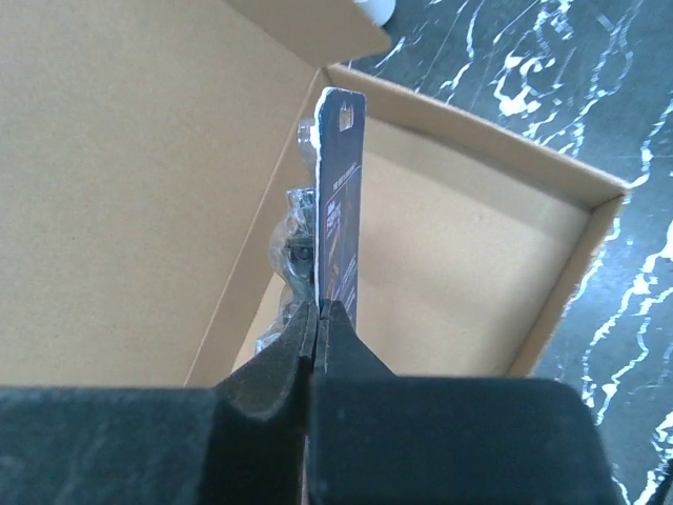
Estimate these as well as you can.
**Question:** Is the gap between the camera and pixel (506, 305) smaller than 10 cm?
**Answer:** nope

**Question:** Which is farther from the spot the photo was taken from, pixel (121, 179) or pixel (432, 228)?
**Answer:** pixel (432, 228)

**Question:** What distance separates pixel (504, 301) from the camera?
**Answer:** about 30.8 cm

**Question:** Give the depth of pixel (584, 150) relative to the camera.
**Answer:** about 29.6 cm

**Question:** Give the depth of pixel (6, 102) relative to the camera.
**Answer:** about 15.8 cm

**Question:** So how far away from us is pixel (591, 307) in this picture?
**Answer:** about 29.4 cm

